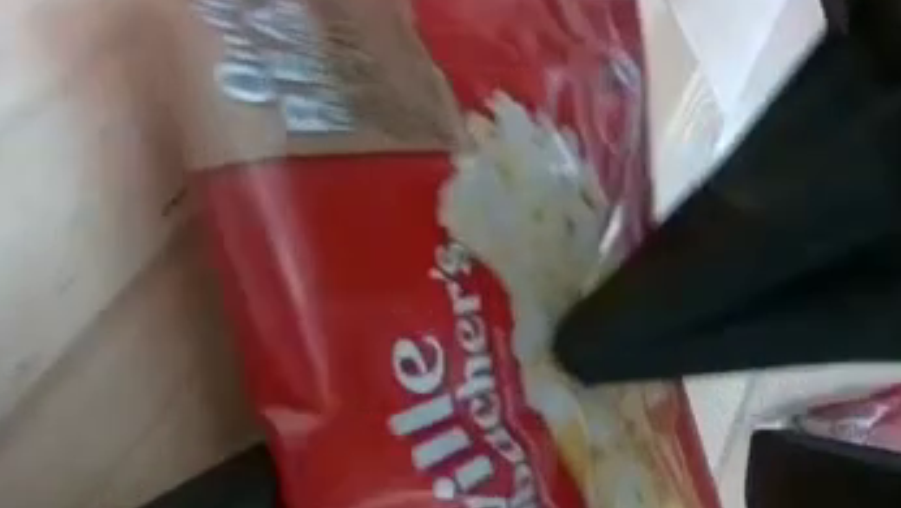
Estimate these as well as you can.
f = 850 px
distance from fingertips to the red popcorn bag near (459, 373)? Measure in cm.
Answer: 1.6 centimetres.
